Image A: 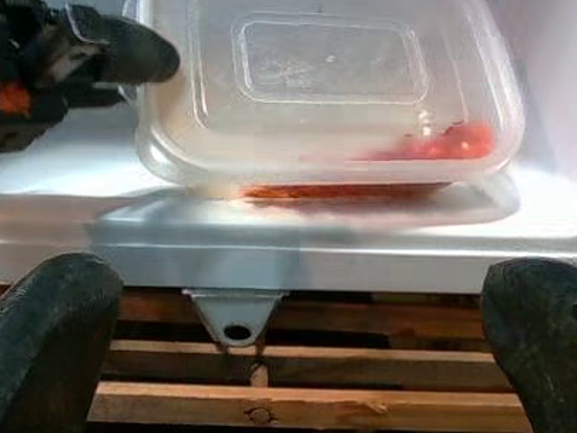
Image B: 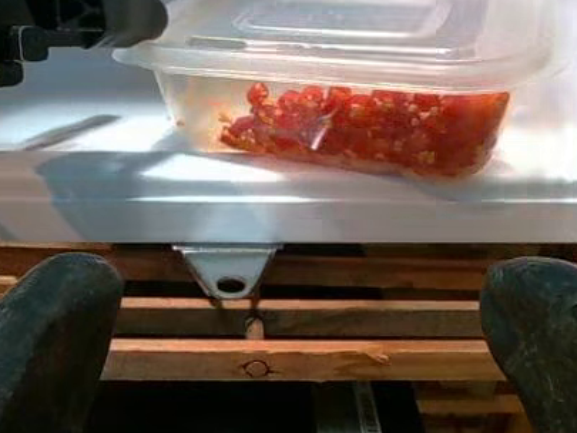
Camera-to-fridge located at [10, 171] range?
24.7 cm
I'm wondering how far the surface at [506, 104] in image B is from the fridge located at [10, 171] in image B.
22.0 cm
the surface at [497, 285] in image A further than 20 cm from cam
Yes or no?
no
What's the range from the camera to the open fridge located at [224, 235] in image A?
26.0 cm
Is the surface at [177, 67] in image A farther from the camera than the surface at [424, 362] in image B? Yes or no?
yes
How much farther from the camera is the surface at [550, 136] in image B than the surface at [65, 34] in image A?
7.4 cm
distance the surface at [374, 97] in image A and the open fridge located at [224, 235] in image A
11.0 cm
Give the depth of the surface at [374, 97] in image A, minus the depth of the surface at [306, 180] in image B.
4.4 cm
